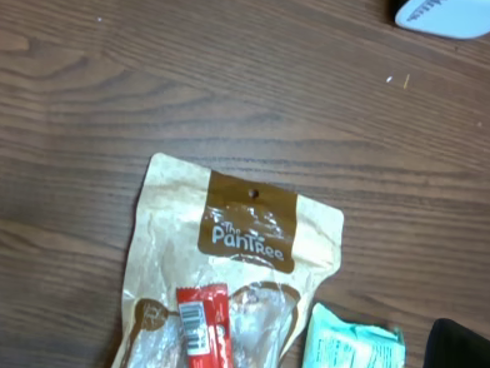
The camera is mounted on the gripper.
After applying np.flipud to the image, which would appear higher, the teal packet seen at column 355, row 353 or the brown snack pouch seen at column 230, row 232? Format: JSON
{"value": "the teal packet"}
A person stands in front of the camera, facing it. Which of their hands, left or right, is nearer to the teal packet seen at column 355, row 353? Format: JSON
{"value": "left"}
An arrow drawn on the photo from the teal packet seen at column 355, row 353 to the brown snack pouch points which way horizontally, left or right? Format: JSON
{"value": "left"}
Discarding the one that sits higher in the picture, which of the teal packet seen at column 355, row 353 or the brown snack pouch is kept? Format: JSON
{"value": "the teal packet"}
